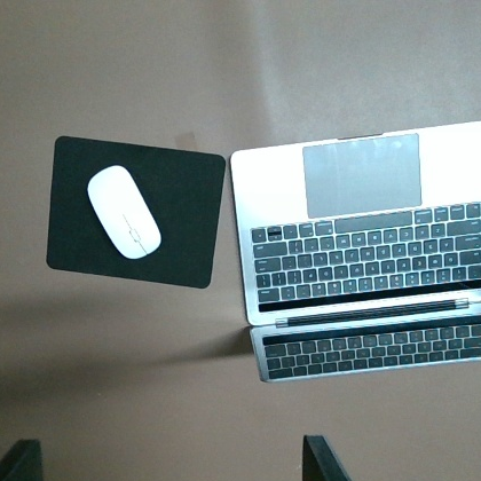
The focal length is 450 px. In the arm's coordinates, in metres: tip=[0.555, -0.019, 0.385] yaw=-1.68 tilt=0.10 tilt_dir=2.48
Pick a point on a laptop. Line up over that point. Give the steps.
Laptop: at (371, 252)
Where the gripper would land: (210, 276)
Gap right in the picture: about 0.193 m
Gap up in the picture: about 0.028 m
Picture right, in the arm's axes = (cos(yaw), sin(yaw)) = (cos(-1.68), sin(-1.68)) = (-0.109, -0.994)
Picture up, in the arm's axes = (-sin(yaw), cos(yaw)) = (0.994, -0.109)
Move = gap right * picture right + gap up * picture up = 0.193 * (-0.109, -0.994) + 0.028 * (0.994, -0.109) = (0.007, -0.195) m
Target = tip + move = (0.555, -0.019) + (0.007, -0.195) = (0.562, -0.214) m
Length of the move = sqrt(0.007^2 + (-0.195)^2) = 0.195 m
Lined up before the move (within 0.02 m)? 0.195 >= 0.02, so no
